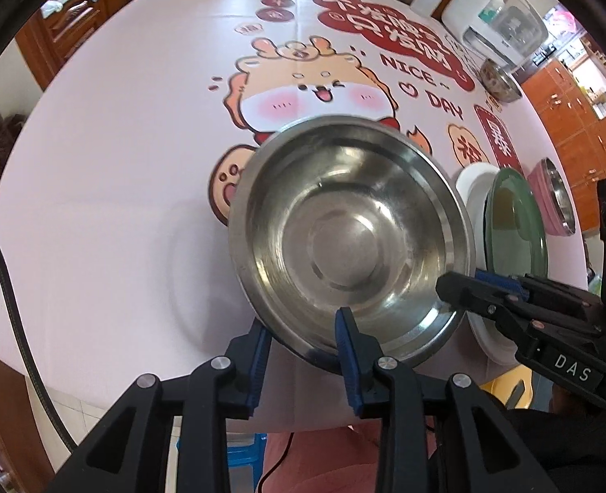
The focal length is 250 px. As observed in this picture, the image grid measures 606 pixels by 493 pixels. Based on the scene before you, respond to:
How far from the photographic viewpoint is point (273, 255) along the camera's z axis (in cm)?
15.1

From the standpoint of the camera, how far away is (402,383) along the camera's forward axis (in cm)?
6.6

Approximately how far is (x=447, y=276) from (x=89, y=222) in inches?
9.80

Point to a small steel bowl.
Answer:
(499, 83)

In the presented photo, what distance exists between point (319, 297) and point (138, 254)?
0.127 meters

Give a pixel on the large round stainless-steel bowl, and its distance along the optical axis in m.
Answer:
(342,238), 0.176 m

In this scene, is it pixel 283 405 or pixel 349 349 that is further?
pixel 283 405

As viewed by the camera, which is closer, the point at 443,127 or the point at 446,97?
the point at 443,127

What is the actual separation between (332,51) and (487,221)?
257mm

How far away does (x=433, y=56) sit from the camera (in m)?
0.313

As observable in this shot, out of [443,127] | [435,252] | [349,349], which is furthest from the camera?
[443,127]

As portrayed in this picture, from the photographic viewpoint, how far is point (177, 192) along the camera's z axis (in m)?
0.159

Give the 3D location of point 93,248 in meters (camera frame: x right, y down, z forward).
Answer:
(-0.151, 0.000, 0.135)

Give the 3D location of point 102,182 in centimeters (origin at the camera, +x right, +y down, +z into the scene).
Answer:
(-15.8, -5.2, 14.6)

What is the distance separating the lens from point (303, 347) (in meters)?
0.104

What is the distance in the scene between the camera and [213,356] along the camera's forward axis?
14.0cm

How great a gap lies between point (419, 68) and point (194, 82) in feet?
1.035

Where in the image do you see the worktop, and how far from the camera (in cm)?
(118, 180), 15.0 cm

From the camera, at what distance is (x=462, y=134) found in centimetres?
25.6

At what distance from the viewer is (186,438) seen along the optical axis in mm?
44
